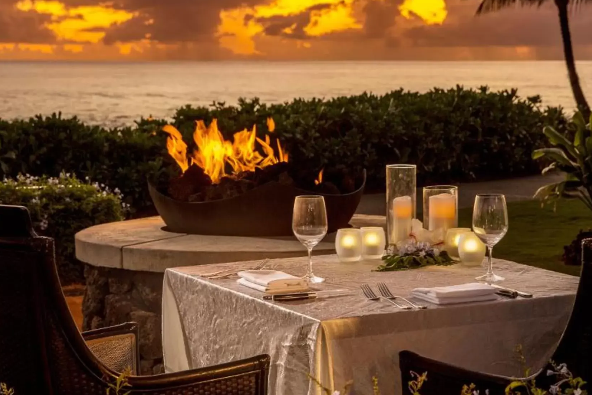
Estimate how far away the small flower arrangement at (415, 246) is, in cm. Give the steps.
Edge pixels: (381, 260), (452, 260)
Real size ≈ 27.5 cm
Size in pixels = 452 - 381 = 71 px
Focal length ≈ 1100 px
Depth = focal length * real size / size in pixels = 1100 * 27.5 / 71 = 426.1 cm
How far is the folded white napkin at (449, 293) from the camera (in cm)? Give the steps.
Edge pixels: (413, 297), (497, 289)
Real size ≈ 27.4 cm
Size in pixels = sqrt((497 - 413)^2 + (297 - 289)^2) = 84 px
Depth = focal length * real size / size in pixels = 1100 * 27.4 / 84 = 358.8 cm
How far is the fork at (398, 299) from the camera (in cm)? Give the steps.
Edge pixels: (377, 283), (422, 309)
Real size ≈ 17.4 cm
Size in pixels = sqrt((422 - 377)^2 + (309 - 283)^2) = 52 px
Depth = focal length * real size / size in pixels = 1100 * 17.4 / 52 = 368.1 cm
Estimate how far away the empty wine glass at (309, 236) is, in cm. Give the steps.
Edge pixels: (309, 195), (309, 283)
Real size ≈ 31.1 cm
Size in pixels = 283 - 195 = 88 px
Depth = focal length * real size / size in pixels = 1100 * 31.1 / 88 = 388.8 cm
